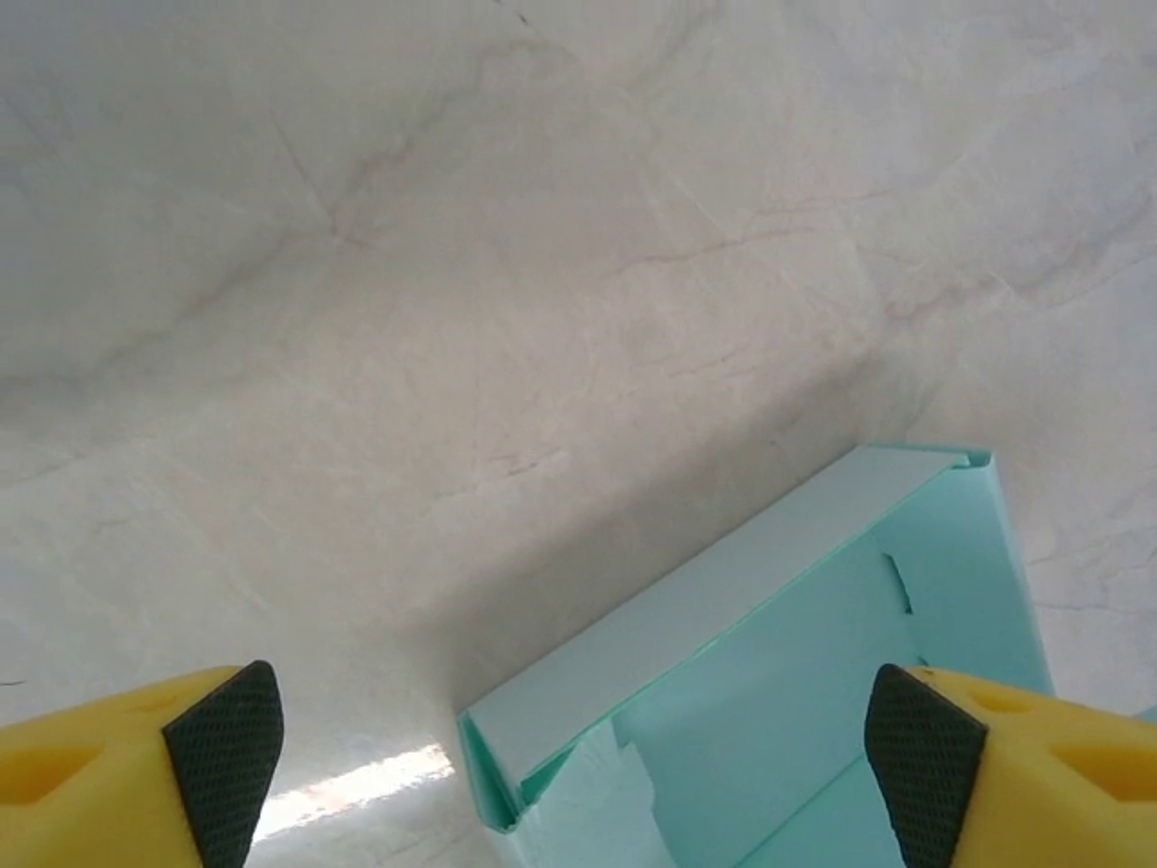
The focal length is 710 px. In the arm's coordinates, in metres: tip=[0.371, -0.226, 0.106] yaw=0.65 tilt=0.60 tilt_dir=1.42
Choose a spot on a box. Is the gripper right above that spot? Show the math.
Box: at (689, 733)
Going straight down, the gripper lands at: (411, 567)
Error right in the picture ≈ 0.081 m
Error up in the picture ≈ -0.058 m
Picture right, in the arm's axes = (cos(yaw), sin(yaw)) = (cos(0.65), sin(0.65)) = (0.796, 0.605)
Picture up, in the arm's axes = (-sin(yaw), cos(yaw)) = (-0.605, 0.796)
Move = error right * picture right + error up * picture up = 0.081 * (0.796, 0.605) + (-0.058) * (-0.605, 0.796) = (0.100, 0.003) m
Goal = tip + move = (0.371, -0.226) + (0.100, 0.003) = (0.471, -0.223) m
Length of the move = sqrt(0.100^2 + 0.003^2) = 0.100 m
Lined up (within 0.02 m)? 0.100 >= 0.02, so no
